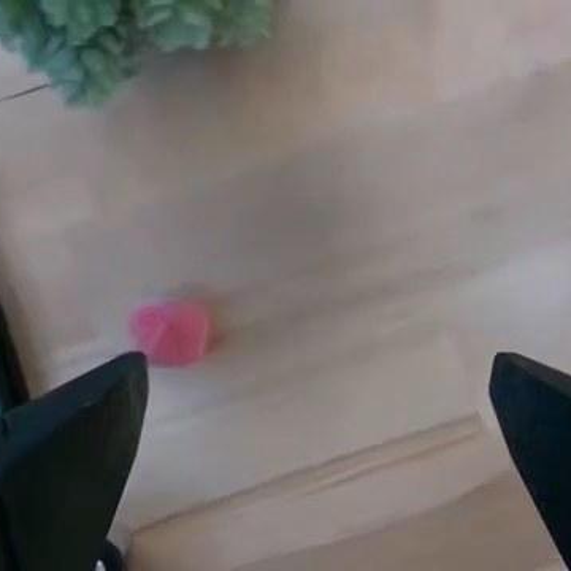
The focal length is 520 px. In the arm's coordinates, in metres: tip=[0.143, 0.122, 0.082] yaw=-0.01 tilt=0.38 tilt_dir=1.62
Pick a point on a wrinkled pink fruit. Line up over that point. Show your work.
Wrinkled pink fruit: at (170, 324)
Going straight down, the gripper lands at: (317, 344)
Offset right in the image ≈ -0.055 m
Offset up in the image ≈ 0.009 m
Image right, in the arm's axes = (cos(yaw), sin(yaw)) = (cos(-0.01), sin(-0.01)) = (1.000, -0.010)
Image up, in the arm's axes = (-sin(yaw), cos(yaw)) = (0.010, 1.000)
Move = offset right * image right + offset up * image up = -0.055 * (1.000, -0.010) + 0.009 * (0.010, 1.000) = (-0.055, 0.010) m
New position = tip + move = (0.143, 0.122) + (-0.055, 0.010) = (0.088, 0.132) m
Length of the move = sqrt((-0.055)^2 + 0.010^2) = 0.056 m
Lined up before the move (within 0.02 m)? 0.056 >= 0.02, so no
